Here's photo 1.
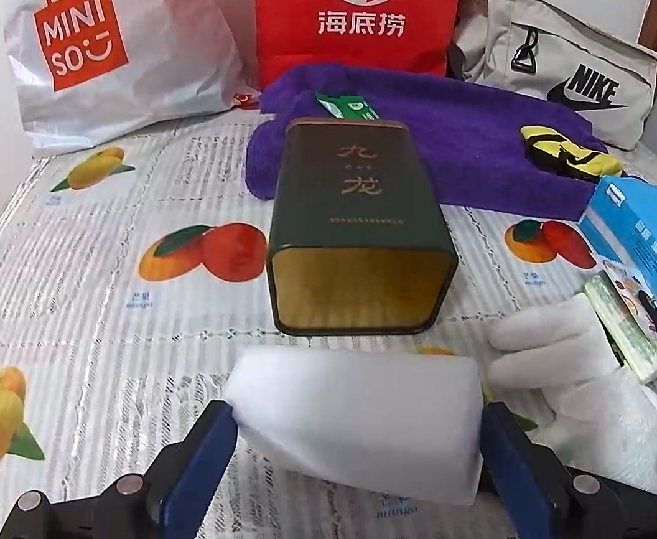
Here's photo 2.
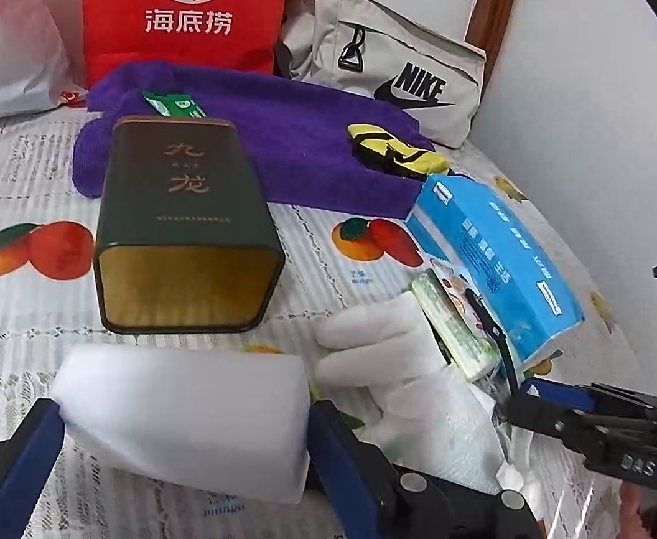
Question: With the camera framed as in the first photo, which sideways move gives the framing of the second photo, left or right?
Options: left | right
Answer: right

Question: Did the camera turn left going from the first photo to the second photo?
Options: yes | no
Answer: no

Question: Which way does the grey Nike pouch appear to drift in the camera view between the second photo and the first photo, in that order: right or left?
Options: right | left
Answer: right

